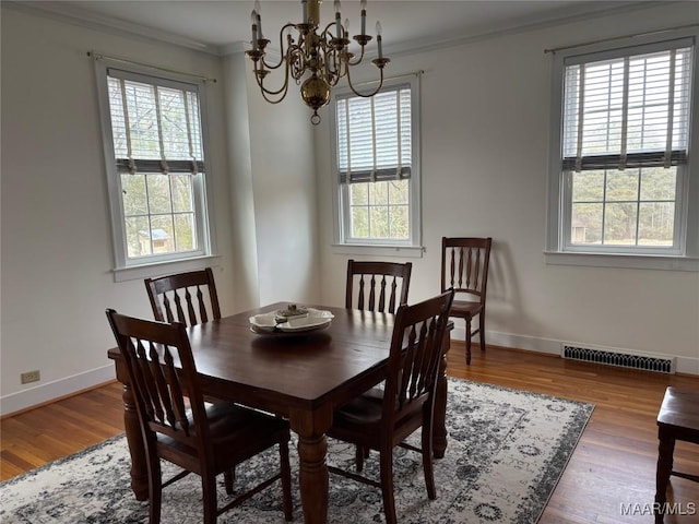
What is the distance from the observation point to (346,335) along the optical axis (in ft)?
7.54

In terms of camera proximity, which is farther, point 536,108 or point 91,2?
point 536,108

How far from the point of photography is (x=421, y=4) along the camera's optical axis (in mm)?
3543

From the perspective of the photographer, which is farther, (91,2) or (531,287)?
(531,287)

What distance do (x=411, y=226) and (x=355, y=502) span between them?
2.94 m

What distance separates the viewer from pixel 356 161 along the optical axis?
4.98 meters

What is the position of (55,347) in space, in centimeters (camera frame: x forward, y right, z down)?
(351, -208, 61)

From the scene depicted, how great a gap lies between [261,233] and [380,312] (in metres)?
2.14

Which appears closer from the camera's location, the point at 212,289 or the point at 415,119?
the point at 212,289

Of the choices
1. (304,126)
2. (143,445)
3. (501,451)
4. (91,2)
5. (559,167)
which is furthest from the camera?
(304,126)

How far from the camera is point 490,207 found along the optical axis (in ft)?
14.0

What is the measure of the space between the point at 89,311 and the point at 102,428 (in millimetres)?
992

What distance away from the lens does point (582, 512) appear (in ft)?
6.91

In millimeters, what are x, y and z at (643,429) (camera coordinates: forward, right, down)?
(2814, 1668, 950)

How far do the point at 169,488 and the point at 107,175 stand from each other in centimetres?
237

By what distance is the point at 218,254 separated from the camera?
4.60 m

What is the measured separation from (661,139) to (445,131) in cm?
165

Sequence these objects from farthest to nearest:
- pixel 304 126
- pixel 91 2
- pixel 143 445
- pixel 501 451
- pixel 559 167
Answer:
pixel 304 126
pixel 559 167
pixel 91 2
pixel 501 451
pixel 143 445

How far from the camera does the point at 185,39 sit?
411 centimetres

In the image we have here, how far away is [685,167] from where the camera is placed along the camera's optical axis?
349 cm

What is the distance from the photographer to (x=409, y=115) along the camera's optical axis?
4605 millimetres

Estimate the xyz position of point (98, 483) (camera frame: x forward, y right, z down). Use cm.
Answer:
(244, -123, 109)

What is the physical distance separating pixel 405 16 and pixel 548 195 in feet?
5.88
